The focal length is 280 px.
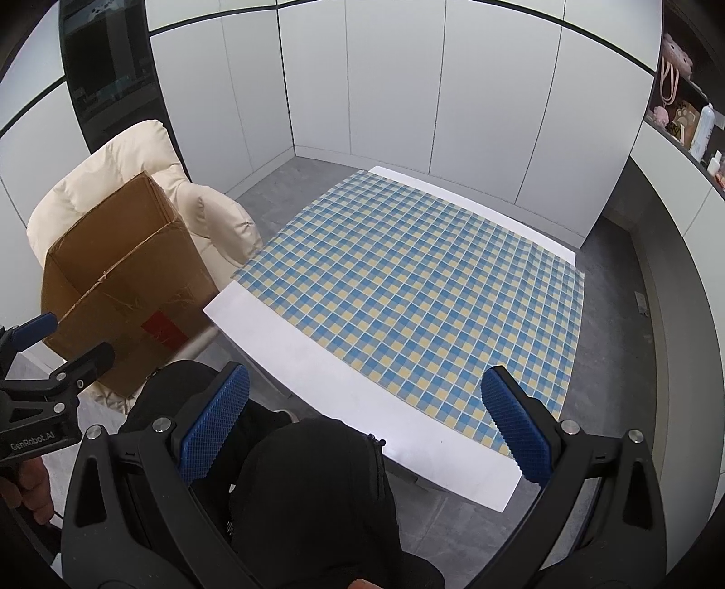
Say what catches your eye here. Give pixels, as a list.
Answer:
- pink bag (677, 57)

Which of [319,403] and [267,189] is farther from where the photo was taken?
[267,189]

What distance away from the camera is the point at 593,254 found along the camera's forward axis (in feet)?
3.730

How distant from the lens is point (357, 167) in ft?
5.051

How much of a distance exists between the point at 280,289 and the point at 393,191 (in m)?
0.342

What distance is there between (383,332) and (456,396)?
14.0 centimetres

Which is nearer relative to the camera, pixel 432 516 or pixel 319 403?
pixel 319 403

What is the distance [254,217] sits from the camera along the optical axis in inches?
50.92

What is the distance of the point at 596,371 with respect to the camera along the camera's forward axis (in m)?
0.773

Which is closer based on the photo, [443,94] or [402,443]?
[402,443]

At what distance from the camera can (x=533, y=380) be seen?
33.8 centimetres

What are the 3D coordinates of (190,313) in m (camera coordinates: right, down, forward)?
(-0.298, 0.048, 0.414)

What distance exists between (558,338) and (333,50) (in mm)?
1480

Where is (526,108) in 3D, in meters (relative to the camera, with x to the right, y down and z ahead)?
(0.677, -0.738, 0.838)

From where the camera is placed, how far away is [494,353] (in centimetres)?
37.0

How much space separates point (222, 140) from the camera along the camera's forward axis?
1.130m

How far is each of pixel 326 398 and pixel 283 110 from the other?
5.369ft

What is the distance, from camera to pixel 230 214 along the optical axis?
479 millimetres
